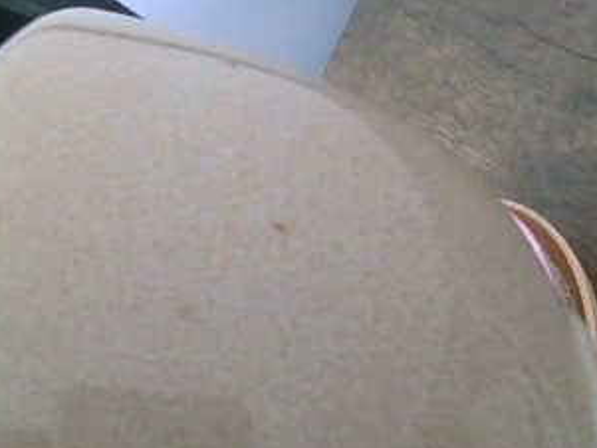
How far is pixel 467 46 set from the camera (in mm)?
499

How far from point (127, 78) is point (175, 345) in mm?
26

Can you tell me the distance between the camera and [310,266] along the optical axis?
0.206 feet

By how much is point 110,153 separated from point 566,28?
1.315 feet

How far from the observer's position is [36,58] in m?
0.069

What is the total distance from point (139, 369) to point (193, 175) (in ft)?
0.058

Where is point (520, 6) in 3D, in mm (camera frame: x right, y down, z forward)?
(127, -124, 464)

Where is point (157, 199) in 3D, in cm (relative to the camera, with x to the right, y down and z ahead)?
(-1.1, -0.2, 6.2)

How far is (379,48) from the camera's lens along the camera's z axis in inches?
23.93

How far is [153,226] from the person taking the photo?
0.197 feet

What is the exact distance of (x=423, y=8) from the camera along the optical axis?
0.567 meters

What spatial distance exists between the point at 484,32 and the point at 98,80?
44.9 centimetres

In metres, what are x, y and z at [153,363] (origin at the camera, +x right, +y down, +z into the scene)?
(-0.010, 0.010, 0.055)

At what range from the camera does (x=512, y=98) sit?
0.438m

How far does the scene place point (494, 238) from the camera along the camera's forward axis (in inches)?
2.86

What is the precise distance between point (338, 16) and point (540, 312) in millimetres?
708

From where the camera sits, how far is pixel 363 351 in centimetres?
6.1
